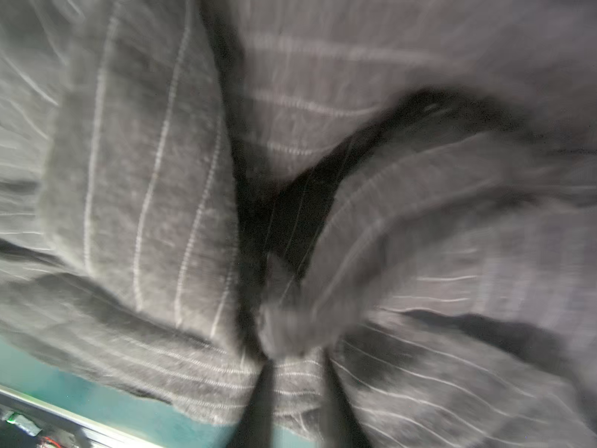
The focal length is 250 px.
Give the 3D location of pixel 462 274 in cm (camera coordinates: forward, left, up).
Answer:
(9.4, -5.9, -1.7)

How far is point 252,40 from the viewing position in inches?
2.36

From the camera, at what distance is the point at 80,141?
0.059 metres

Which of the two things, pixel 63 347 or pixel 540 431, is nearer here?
pixel 540 431

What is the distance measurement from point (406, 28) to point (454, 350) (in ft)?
0.379

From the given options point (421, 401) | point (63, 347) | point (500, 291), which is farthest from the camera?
point (63, 347)

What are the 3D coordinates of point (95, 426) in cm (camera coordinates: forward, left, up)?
(32.4, 26.6, -24.7)

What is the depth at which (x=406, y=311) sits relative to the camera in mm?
117

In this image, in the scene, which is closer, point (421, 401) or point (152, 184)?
point (152, 184)

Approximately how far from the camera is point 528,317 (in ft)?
0.334

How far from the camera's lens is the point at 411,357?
118 mm

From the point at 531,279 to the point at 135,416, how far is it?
374mm

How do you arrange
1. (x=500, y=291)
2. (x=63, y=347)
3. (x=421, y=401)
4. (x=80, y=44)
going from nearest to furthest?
(x=80, y=44) < (x=500, y=291) < (x=421, y=401) < (x=63, y=347)

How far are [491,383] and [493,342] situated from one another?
1.6 centimetres

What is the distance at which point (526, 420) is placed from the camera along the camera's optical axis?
0.112 metres

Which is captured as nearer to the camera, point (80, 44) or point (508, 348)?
point (80, 44)

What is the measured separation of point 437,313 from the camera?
0.110 m

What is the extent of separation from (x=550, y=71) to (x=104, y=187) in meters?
0.114

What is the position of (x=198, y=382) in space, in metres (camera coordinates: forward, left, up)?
(0.136, 0.054, -0.080)

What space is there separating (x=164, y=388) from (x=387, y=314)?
12.7 cm

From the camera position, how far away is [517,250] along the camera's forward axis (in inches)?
3.42

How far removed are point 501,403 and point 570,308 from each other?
0.046 m

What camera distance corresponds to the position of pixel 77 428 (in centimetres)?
34.1
